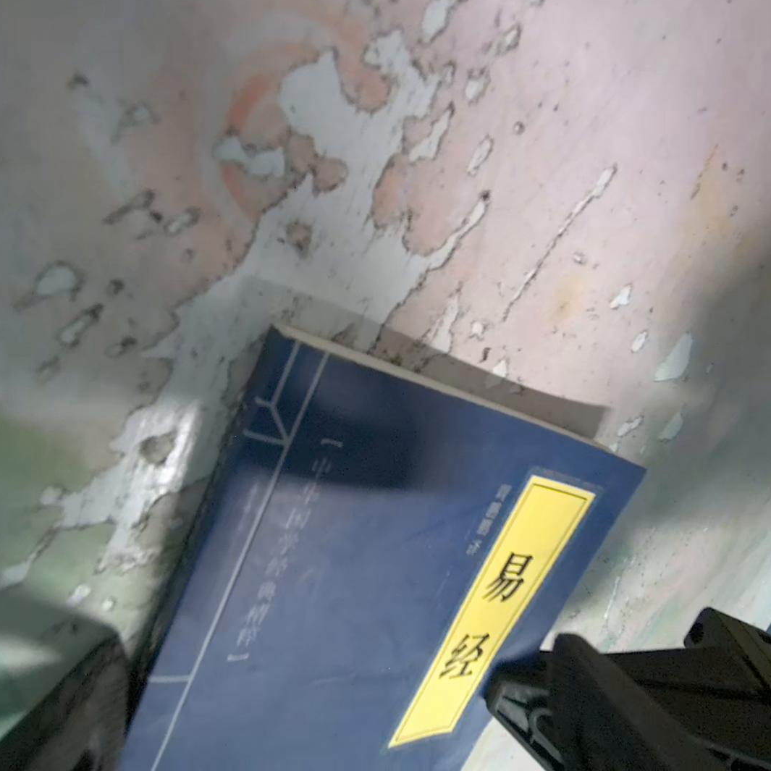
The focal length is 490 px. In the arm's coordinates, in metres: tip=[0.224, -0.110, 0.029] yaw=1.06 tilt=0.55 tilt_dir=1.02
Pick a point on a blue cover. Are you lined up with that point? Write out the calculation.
Blue cover: at (343, 533)
Spot straight below the gripper: (311, 625)
Error right in the image ≈ 0.008 m
Error up in the image ≈ 0.018 m
Image right, in the arm's axes = (cos(yaw), sin(yaw)) = (cos(1.06), sin(1.06)) = (0.489, 0.872)
Image up, in the arm's axes = (-sin(yaw), cos(yaw)) = (-0.872, 0.489)
Move = error right * image right + error up * image up = 0.008 * (0.489, 0.872) + 0.018 * (-0.872, 0.489) = (-0.012, 0.016) m
New position = tip + move = (0.224, -0.110) + (-0.012, 0.016) = (0.212, -0.094) m
Distance to move = sqrt((-0.012)^2 + 0.016^2) = 0.02000 m
Lined up (within 0.02 m)? 0.02000 >= 0.02, so no
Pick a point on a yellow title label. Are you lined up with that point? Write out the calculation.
Yellow title label: at (551, 507)
Spot straight below the gripper: (311, 625)
Error right in the image ≈ 0.068 m
Error up in the image ≈ 0.001 m
Image right, in the arm's axes = (cos(yaw), sin(yaw)) = (cos(1.06), sin(1.06)) = (0.489, 0.872)
Image up, in the arm's axes = (-sin(yaw), cos(yaw)) = (-0.872, 0.489)
Move = error right * image right + error up * image up = 0.068 * (0.489, 0.872) + 0.001 * (-0.872, 0.489) = (0.032, 0.060) m
New position = tip + move = (0.224, -0.110) + (0.032, 0.060) = (0.256, -0.050) m
Distance to move = sqrt(0.032^2 + 0.060^2) = 0.068 m
Lined up (within 0.02 m)? 0.068 >= 0.02, so no
